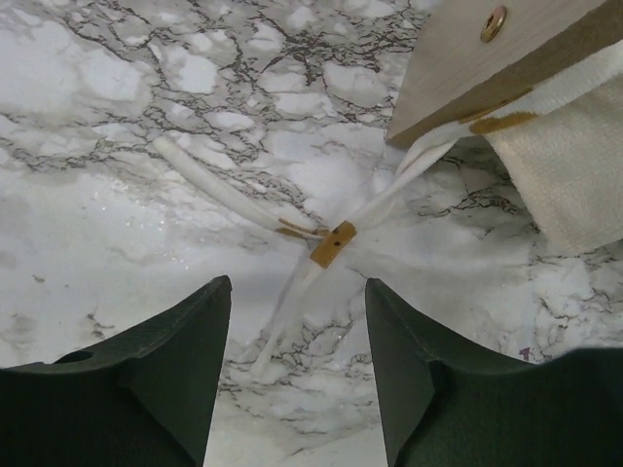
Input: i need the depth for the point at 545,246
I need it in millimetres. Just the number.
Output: 248
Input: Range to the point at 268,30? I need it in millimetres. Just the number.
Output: 215
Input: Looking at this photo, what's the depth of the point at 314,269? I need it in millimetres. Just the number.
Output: 225
